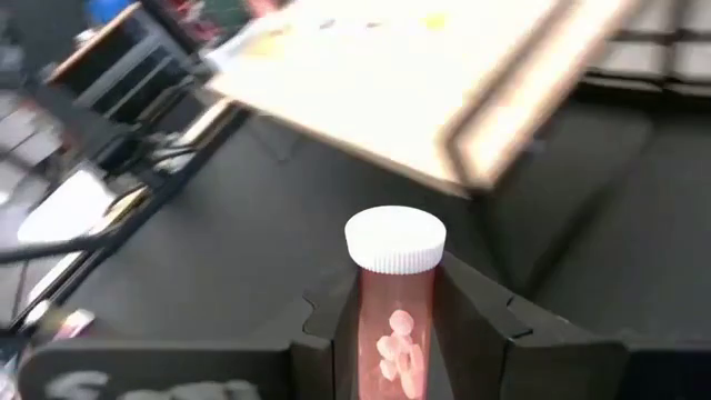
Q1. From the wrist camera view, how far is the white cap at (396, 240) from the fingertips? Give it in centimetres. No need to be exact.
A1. Roughly 2 centimetres

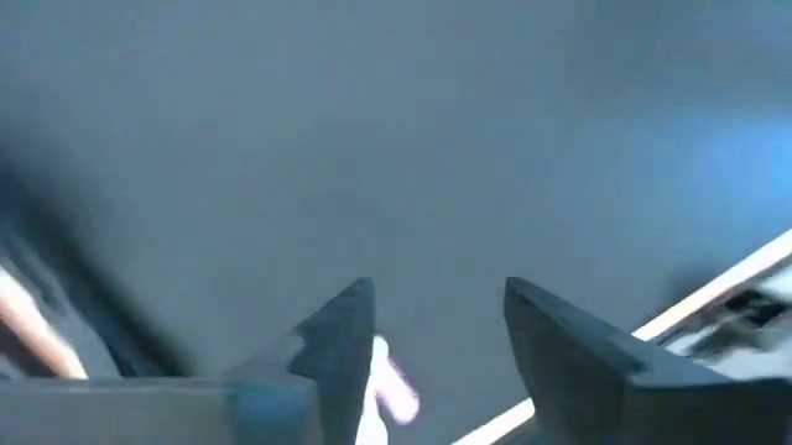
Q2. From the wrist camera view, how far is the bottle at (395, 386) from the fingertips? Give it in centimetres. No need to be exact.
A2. Roughly 24 centimetres

